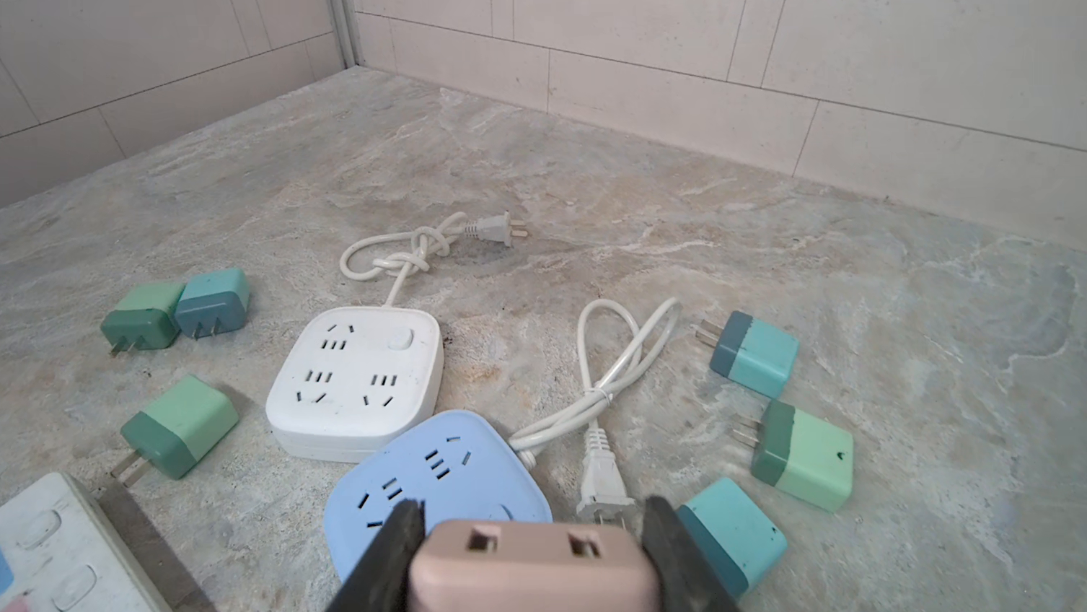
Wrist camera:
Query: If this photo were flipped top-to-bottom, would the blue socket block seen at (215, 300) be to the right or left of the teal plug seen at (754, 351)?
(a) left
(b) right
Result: (a)
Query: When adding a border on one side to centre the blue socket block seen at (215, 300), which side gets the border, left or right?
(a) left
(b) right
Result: (a)
